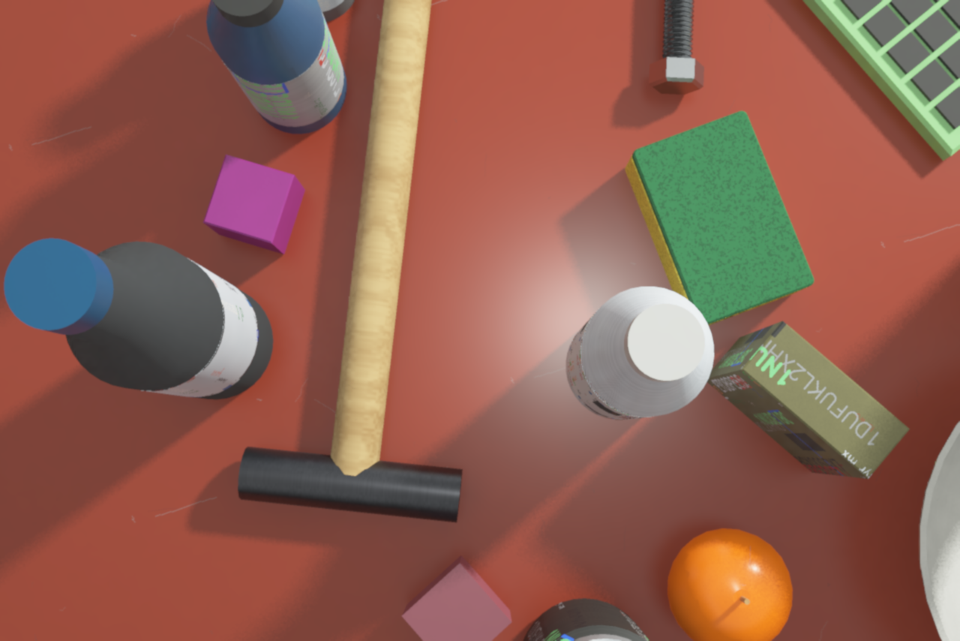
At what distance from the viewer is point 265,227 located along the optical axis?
568 mm

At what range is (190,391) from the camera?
51.4 centimetres

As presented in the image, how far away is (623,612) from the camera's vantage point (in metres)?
0.571

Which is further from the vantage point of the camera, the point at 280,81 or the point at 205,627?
the point at 205,627

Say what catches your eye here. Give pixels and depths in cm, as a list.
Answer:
- hammer (370, 319): 57.4 cm

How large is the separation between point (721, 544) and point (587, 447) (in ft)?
0.285

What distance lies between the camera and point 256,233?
568mm

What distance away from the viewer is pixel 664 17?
0.603m

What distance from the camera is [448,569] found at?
570mm

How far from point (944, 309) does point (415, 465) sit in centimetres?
28.9

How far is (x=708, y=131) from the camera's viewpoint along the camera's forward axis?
1.882 feet

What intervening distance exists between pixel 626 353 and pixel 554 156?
188 mm

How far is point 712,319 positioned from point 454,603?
0.616 feet

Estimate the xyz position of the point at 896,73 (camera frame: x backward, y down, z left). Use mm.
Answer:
(-598, -130, -219)

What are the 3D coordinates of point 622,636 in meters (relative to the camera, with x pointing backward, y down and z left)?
(-0.494, 0.137, -0.062)

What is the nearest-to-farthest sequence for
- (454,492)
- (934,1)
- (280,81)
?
(280,81) < (454,492) < (934,1)

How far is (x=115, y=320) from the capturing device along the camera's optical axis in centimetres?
39.7
